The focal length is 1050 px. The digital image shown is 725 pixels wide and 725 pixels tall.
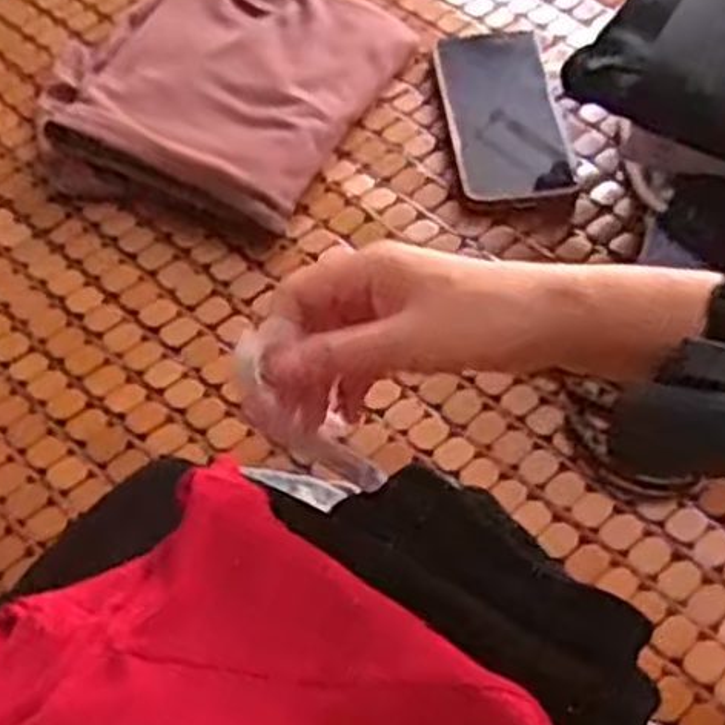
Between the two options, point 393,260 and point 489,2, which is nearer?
point 393,260

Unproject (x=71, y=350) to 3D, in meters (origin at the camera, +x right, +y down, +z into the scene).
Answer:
(-0.178, -0.007, 0.630)

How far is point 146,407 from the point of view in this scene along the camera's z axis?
608mm

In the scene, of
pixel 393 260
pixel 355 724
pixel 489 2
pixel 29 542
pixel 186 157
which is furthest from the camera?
pixel 489 2

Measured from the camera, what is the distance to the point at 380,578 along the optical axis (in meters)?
0.459

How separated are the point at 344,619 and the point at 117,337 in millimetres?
285

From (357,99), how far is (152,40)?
0.154 metres

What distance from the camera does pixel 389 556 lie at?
46.2 centimetres

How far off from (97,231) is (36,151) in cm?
7.7

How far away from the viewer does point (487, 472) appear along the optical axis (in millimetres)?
603

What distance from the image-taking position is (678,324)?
421 millimetres

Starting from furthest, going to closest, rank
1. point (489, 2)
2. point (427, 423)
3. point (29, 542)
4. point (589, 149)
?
point (489, 2)
point (589, 149)
point (427, 423)
point (29, 542)

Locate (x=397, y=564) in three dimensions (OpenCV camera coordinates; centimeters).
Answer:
(1.5, 9.0, 46.1)

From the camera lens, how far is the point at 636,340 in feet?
1.399

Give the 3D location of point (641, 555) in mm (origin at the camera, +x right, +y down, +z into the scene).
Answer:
(149, 105, 575)

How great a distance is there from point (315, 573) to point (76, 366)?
0.257 m

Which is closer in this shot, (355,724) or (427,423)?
(355,724)

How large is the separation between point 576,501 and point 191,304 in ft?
0.858

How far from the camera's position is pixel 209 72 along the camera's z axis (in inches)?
29.31

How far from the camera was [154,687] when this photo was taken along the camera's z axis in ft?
1.343

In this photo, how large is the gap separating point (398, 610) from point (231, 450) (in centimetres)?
19.9

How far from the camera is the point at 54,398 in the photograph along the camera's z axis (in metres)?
0.606

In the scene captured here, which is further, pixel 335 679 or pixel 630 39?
pixel 630 39
